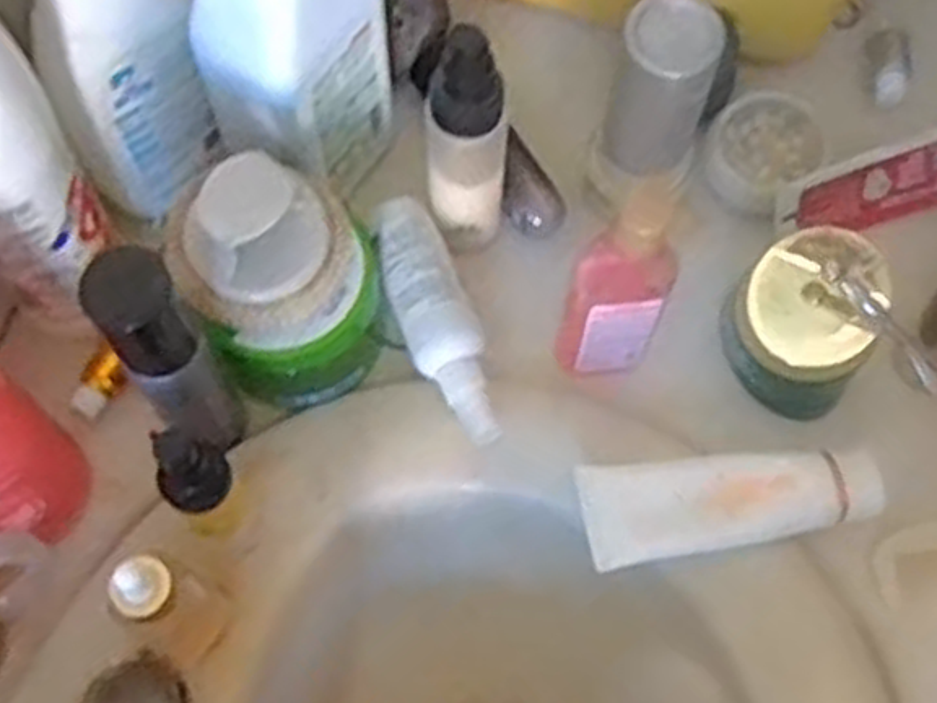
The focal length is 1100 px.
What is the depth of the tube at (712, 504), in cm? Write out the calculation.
Opposite edges: (582, 524), (880, 470)
Actual size ~ 14.8 cm
Size in pixels = sqrt((880 - 582)**2 + (524 - 470)**2) = 303 px
Distance = focal length * actual size / size in pixels = 1100 * 14.8 / 303 = 53.7 cm
